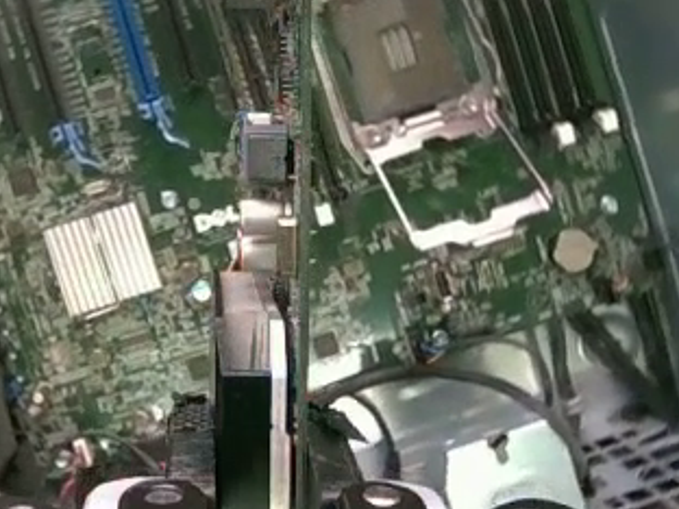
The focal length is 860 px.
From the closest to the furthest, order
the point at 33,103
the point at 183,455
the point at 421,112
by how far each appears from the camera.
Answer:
the point at 183,455
the point at 33,103
the point at 421,112

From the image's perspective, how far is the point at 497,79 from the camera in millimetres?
403

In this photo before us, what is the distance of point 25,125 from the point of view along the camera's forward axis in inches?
14.60

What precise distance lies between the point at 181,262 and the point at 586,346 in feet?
0.665

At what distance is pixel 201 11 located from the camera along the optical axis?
14.86 inches

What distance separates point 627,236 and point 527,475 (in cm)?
13.9

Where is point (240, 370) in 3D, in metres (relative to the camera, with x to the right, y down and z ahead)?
(-0.016, 0.018, 0.135)

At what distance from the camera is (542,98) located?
406 millimetres

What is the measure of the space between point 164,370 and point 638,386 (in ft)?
0.755

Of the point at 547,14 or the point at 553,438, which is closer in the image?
the point at 553,438

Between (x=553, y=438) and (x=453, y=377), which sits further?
(x=453, y=377)

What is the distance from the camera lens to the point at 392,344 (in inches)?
16.26

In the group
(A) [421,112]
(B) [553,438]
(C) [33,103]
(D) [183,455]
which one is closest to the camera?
(D) [183,455]

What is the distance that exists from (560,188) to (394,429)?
13.9 cm

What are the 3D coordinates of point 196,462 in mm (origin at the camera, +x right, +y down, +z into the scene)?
(-21, 30, 127)

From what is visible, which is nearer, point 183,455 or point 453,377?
point 183,455

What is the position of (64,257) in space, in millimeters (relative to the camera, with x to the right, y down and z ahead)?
(-123, 2, 375)

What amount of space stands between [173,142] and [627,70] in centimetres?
20.7

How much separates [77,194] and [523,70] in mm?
213

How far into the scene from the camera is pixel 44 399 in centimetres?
38.2

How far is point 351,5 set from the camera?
389 mm

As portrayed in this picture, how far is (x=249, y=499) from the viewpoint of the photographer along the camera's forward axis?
0.133m

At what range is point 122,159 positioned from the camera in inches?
14.99
